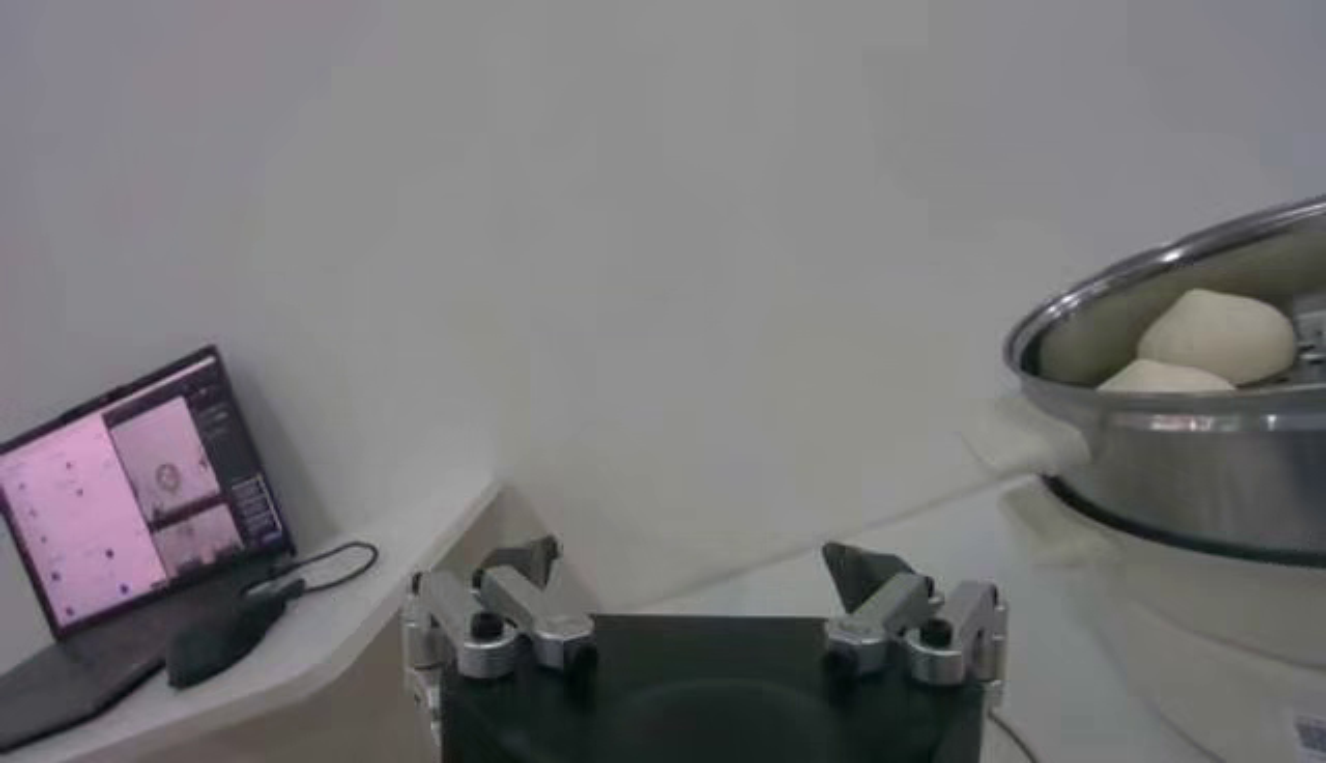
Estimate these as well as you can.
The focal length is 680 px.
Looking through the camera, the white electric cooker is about 0.31 m away.
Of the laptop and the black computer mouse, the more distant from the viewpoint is the laptop.
